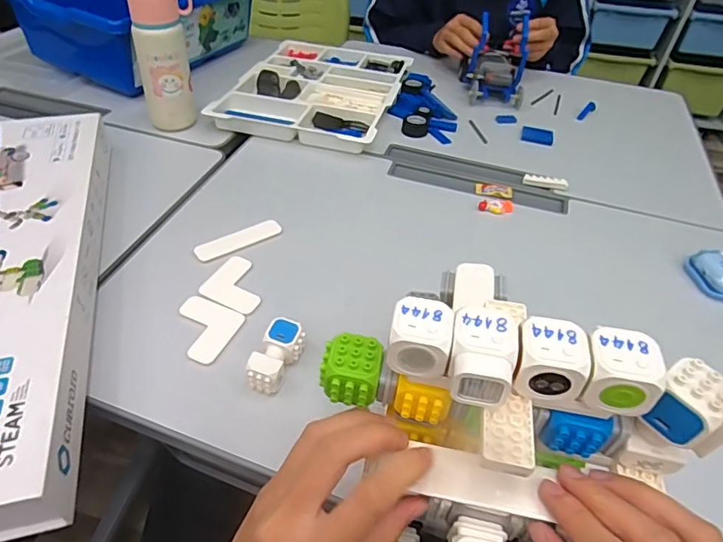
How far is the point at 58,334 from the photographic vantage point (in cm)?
38.9

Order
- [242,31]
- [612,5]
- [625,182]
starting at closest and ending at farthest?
[625,182], [242,31], [612,5]

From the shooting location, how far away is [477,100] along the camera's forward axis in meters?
0.904

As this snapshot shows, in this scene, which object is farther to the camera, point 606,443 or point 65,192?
point 65,192

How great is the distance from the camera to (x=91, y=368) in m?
0.434

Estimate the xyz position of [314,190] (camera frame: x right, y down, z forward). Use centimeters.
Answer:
(-6.4, -10.9, 66.6)

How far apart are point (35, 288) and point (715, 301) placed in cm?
69.4

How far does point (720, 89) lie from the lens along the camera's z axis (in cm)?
215.1

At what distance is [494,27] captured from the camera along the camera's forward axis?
46.08 inches

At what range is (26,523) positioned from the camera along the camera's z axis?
1.039ft

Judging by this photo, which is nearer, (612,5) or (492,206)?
(492,206)

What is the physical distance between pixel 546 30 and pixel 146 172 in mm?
764

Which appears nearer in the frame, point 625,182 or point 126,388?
point 126,388

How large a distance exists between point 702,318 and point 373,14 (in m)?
0.979

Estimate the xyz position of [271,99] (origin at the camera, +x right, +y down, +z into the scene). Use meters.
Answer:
(-0.152, -0.287, 0.820)

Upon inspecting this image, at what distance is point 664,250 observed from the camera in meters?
0.624

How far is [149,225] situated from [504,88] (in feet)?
2.189

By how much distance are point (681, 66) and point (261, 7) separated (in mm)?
1720

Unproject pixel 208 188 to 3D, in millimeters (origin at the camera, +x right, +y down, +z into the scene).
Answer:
(-206, -111, 653)

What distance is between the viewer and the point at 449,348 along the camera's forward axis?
0.247m

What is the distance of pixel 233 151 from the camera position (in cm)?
73.8

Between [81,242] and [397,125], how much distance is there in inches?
20.69

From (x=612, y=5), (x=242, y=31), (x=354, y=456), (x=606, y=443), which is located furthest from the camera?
(x=612, y=5)
